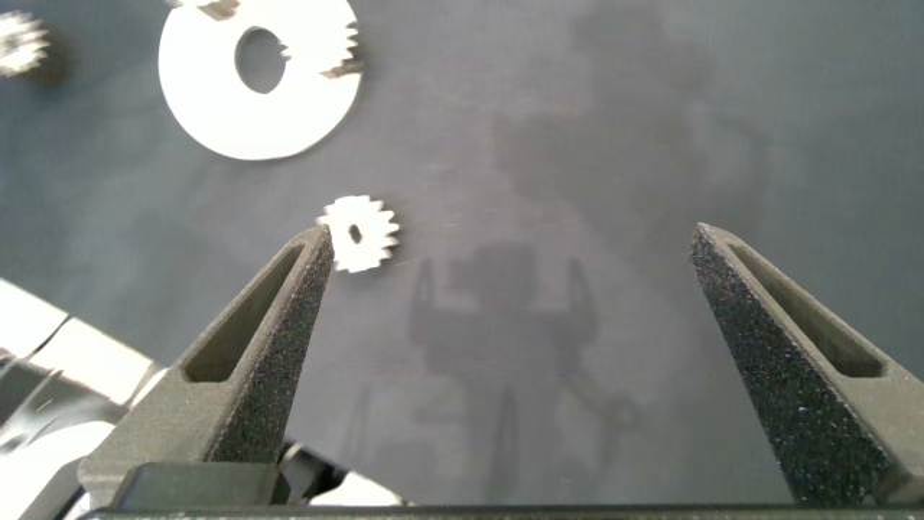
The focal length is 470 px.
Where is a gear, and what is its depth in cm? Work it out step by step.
Location: (361, 224)
Edges: (346, 196), (375, 265)
Size in the image = √((375 − 346)² + (265 − 196)²) = 75 px
Real size ≈ 5.3 cm
Distance from the camera = focal length × real size / size in the image = 470 × 5.3 / 75 = 33.2 cm
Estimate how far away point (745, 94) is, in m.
0.318
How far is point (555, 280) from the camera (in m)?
0.333
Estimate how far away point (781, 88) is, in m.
0.317
